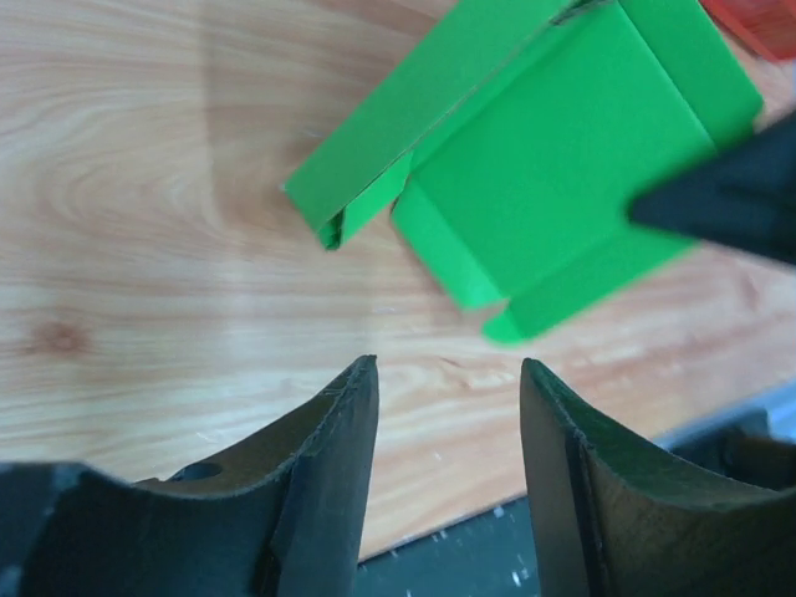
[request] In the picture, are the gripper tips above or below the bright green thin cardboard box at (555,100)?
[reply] Below.
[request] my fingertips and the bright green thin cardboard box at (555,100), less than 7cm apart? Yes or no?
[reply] No.
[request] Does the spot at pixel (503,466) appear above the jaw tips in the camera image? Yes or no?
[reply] No.
